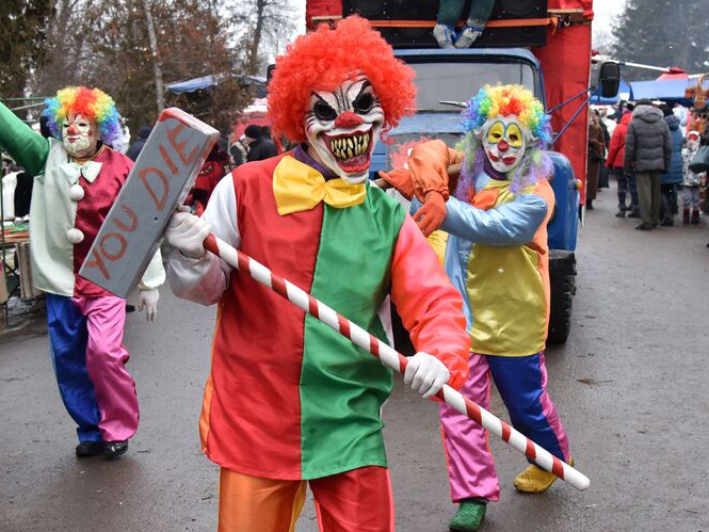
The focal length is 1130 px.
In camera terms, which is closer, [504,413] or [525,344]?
[525,344]

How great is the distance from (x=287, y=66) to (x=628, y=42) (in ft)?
250

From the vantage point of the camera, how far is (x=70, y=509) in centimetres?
561

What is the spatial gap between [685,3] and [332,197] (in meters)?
80.6

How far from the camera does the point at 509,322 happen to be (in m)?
5.24

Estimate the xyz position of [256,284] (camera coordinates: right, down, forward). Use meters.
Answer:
(-0.30, 0.06, 3.44)

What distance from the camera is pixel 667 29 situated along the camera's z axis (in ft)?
251

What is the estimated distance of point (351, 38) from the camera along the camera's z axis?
3.60 meters

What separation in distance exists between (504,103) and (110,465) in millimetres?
2951

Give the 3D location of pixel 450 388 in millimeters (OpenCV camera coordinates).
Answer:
(278, 354, 3247)

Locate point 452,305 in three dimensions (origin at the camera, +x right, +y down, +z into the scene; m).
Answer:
(0.30, 0.12, 3.39)

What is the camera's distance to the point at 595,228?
17724 millimetres

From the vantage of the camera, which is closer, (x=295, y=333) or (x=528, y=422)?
(x=295, y=333)

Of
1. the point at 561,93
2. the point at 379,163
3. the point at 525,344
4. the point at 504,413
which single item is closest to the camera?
the point at 525,344

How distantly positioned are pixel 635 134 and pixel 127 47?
706 inches

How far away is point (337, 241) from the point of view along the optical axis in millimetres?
3424

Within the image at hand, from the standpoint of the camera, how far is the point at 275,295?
3.42 m

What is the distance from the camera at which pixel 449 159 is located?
529cm

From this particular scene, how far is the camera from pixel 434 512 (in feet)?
17.4

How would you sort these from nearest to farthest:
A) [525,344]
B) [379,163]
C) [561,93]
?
[525,344] → [379,163] → [561,93]

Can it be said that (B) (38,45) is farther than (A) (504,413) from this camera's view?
Yes

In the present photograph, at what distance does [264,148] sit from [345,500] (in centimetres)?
974

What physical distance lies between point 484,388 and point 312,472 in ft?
7.24
